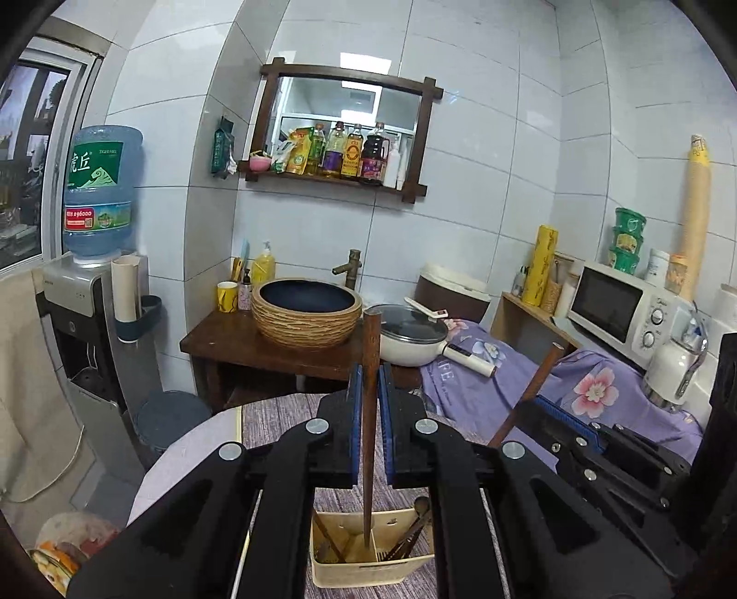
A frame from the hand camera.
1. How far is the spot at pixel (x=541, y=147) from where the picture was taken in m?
The spot at pixel (x=541, y=147) sits about 1.068 m away.
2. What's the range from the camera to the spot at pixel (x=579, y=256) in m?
Close to 0.977 m.
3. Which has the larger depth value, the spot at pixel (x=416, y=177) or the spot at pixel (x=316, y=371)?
I think the spot at pixel (x=416, y=177).
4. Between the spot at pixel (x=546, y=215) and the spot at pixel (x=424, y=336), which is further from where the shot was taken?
The spot at pixel (x=546, y=215) is the farther one.
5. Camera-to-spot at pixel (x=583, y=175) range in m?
Somewhere near 0.924 m.
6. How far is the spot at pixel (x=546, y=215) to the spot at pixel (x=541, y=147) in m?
Somewhere around 0.353 m.
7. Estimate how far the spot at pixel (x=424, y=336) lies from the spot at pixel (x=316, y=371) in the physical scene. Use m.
Roughly 0.340 m.
